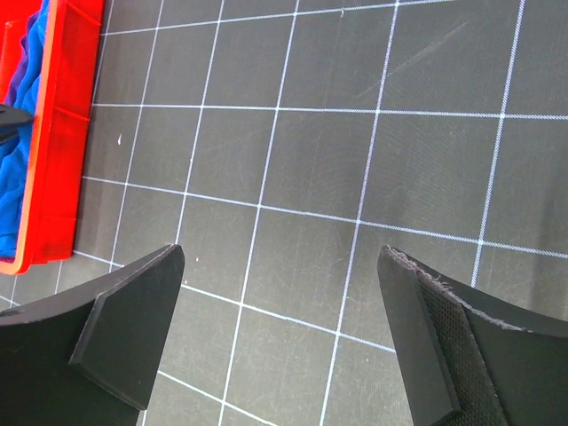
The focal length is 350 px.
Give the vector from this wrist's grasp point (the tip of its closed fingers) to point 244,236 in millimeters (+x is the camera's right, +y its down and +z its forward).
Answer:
(-42, 8, 232)

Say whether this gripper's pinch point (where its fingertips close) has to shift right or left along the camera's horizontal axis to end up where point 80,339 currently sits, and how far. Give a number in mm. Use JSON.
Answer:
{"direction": "left", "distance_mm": 43}

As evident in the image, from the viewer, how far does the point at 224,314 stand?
1.255 ft

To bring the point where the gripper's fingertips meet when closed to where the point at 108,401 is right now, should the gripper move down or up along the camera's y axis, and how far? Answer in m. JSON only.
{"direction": "down", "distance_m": 0.032}

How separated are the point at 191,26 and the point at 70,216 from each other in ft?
1.020

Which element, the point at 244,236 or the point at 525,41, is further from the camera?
the point at 244,236

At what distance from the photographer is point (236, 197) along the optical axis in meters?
0.391

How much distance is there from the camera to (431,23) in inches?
12.56

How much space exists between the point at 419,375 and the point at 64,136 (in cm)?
52.2

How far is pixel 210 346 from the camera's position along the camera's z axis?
0.386m

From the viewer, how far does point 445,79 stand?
31.0 centimetres

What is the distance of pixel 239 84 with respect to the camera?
404mm

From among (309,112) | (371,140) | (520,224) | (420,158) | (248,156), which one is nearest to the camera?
(520,224)

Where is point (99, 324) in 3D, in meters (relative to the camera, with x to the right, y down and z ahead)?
(-0.045, 0.027, 0.084)

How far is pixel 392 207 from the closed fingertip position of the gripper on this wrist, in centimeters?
19.9

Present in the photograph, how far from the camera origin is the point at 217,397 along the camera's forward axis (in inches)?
14.84

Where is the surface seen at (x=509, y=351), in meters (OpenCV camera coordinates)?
(0.041, 0.026, 0.063)

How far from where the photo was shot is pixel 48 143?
448mm

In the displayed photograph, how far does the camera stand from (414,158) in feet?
1.034

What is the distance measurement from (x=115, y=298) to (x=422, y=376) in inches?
3.55

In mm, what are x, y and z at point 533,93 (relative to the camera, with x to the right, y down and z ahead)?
(203, -97, 280)

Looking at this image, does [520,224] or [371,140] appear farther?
[371,140]

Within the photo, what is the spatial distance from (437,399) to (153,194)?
41.5 centimetres

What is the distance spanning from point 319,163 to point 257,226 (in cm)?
9.4

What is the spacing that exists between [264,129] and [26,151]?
1.123 feet

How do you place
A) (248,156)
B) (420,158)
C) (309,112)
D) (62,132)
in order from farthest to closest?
(62,132) > (248,156) > (309,112) > (420,158)

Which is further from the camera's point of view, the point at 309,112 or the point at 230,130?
the point at 230,130
